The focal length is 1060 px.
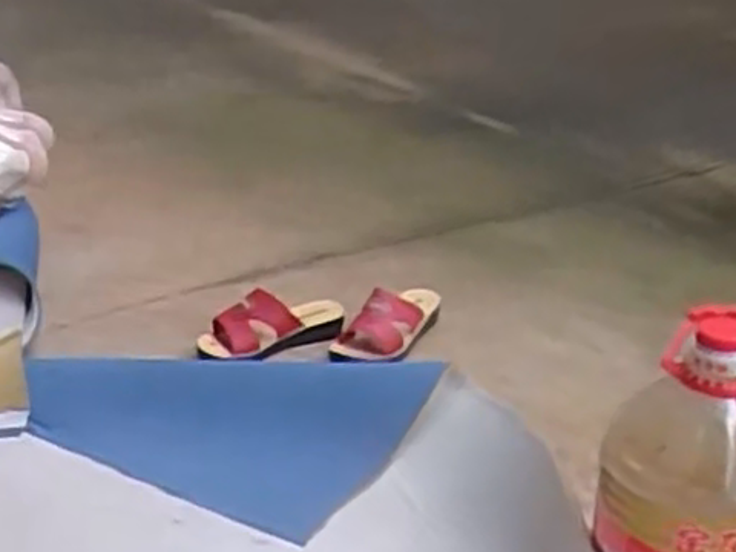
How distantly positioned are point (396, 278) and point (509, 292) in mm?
177

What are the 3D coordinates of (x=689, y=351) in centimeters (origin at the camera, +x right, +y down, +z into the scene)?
(25.3, 6.1, 86.7)

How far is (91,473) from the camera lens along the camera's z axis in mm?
1217

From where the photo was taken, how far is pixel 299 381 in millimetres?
1333

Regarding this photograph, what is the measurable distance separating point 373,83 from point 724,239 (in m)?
1.084

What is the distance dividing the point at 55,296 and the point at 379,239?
1.882 ft

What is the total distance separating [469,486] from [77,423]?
51.3 cm

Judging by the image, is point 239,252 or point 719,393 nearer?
point 719,393

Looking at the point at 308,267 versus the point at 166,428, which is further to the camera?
the point at 308,267

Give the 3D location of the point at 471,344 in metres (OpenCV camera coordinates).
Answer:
(0.141, 0.096, 1.488)

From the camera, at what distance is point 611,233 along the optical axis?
1.813 m

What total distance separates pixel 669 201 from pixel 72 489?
3.927 ft

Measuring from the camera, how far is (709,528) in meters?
0.838

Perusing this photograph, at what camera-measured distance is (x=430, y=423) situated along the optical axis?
126.5 centimetres

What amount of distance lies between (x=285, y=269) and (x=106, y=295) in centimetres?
28.9

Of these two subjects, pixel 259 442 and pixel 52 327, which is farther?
pixel 52 327

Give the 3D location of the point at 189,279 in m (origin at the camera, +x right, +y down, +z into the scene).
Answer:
(-0.287, 0.007, 1.690)

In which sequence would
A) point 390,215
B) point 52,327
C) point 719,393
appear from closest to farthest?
point 719,393 → point 52,327 → point 390,215

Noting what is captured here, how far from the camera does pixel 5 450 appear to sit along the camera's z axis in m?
1.252

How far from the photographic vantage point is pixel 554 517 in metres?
1.018

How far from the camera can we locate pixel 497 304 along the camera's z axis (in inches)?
63.09

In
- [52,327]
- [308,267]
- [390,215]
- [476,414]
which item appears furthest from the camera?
[390,215]

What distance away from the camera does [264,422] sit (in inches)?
52.13
